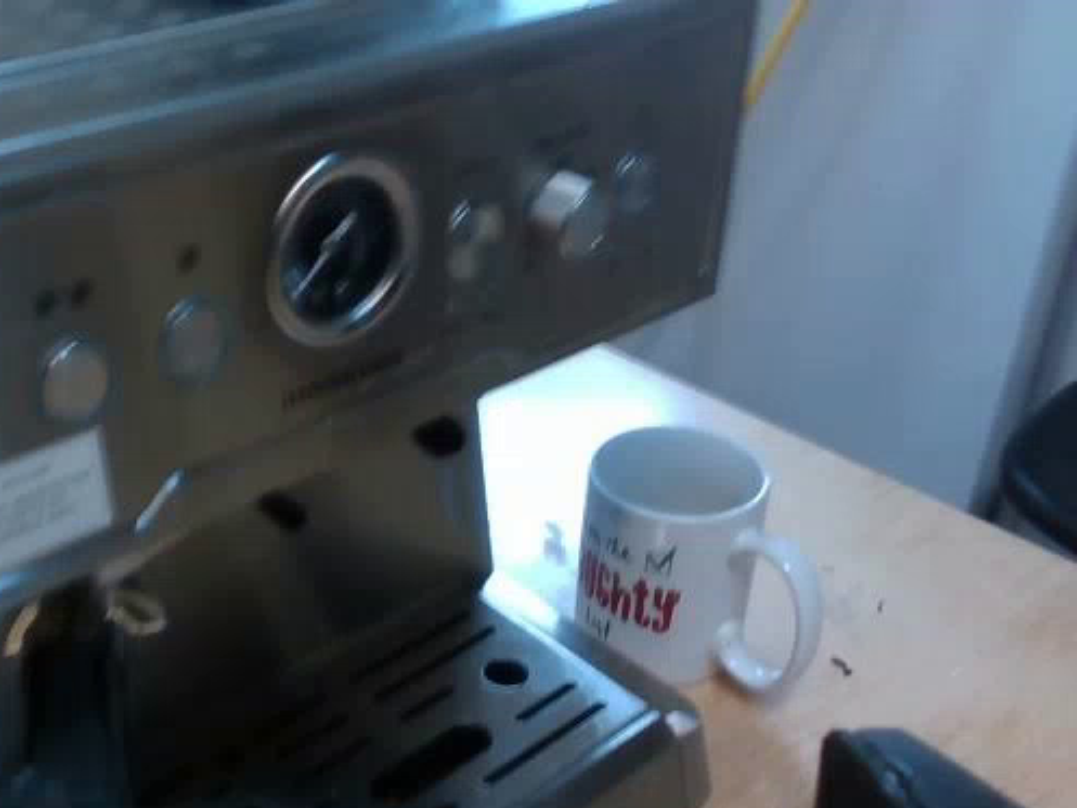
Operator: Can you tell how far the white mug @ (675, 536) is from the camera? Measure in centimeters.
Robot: 55.6 cm
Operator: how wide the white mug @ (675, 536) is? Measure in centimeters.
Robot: 10.1 cm
